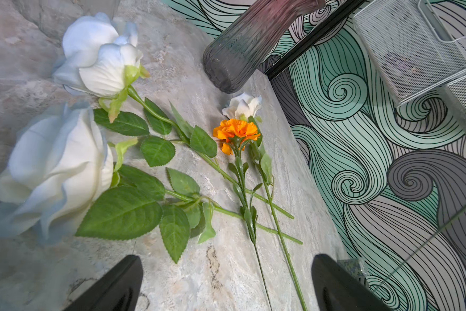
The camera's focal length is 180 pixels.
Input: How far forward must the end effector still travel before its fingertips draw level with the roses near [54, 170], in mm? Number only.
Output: 19
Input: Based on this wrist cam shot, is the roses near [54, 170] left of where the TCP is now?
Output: Yes
